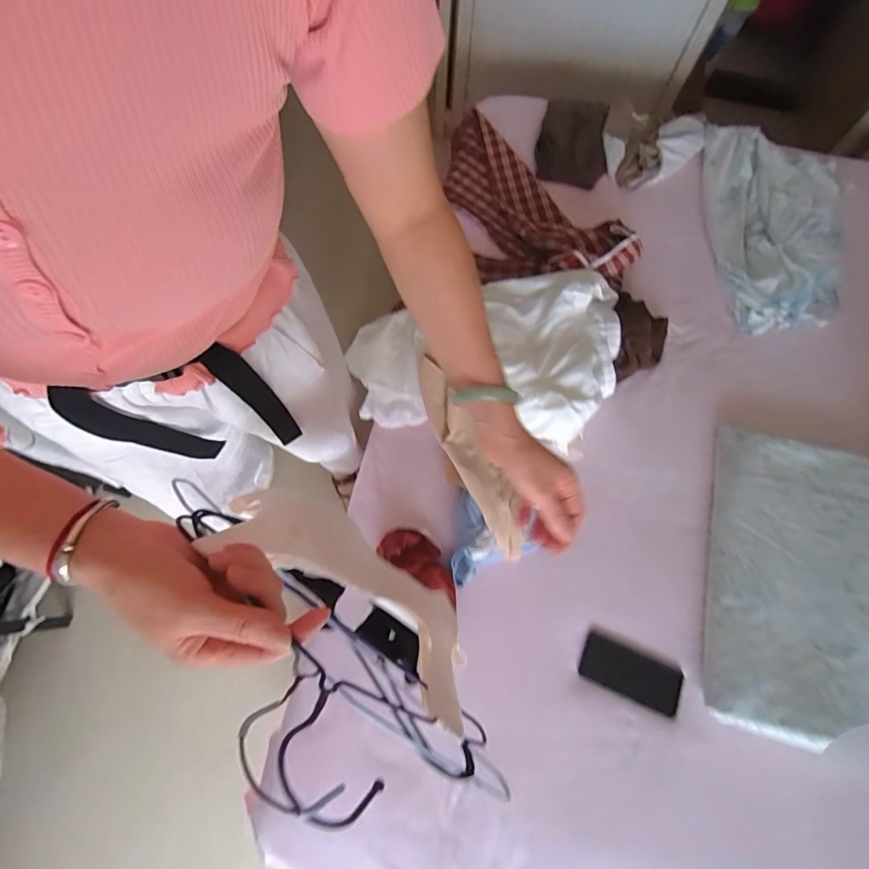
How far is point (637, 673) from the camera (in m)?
0.724
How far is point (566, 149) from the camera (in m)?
1.121
